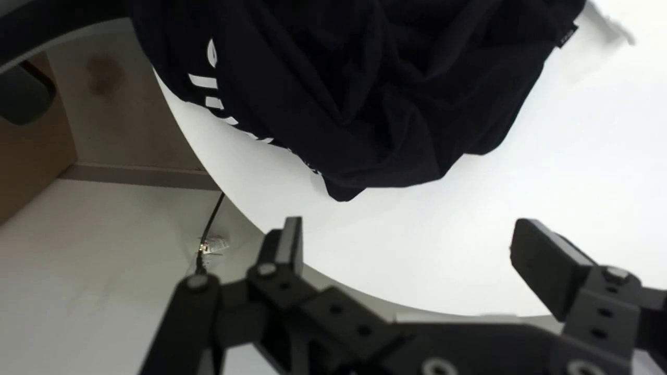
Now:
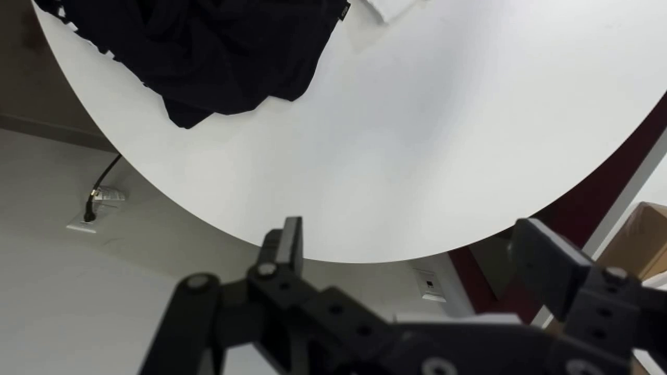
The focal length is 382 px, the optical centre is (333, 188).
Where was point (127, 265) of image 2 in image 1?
hidden
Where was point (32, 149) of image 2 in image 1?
[122, 200]
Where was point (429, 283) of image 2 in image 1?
hidden
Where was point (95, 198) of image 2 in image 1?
[203, 252]
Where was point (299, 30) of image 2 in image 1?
[519, 75]
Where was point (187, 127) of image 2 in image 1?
[347, 200]
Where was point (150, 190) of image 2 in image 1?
[249, 229]
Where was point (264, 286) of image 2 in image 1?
on the gripper
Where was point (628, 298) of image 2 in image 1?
on the gripper
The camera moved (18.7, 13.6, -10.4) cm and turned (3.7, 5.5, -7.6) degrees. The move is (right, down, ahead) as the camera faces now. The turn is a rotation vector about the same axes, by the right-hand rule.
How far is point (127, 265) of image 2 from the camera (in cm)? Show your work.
In image 1: hidden, so can't triangulate
Estimated depth ≈ 88.1 cm
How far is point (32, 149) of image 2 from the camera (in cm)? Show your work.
In image 1: (122, 200)
Lens distortion: small
Corrected for the turn = (122, 200) rotated by (-3.7, -5.5, 7.6) degrees = (70, 194)
Shift in y = 194 - 149 = 45 px
Pixels from centre = 194 - 188 = 6 px
Depth = (focal length × move down - pixels from centre × move ahead) / shift = (382 × 13.6 - 6 × (-10.4)) / 45 = (5195.2 - (-62.4)) / 45 = 5257.6 / 45 = 116.8 cm
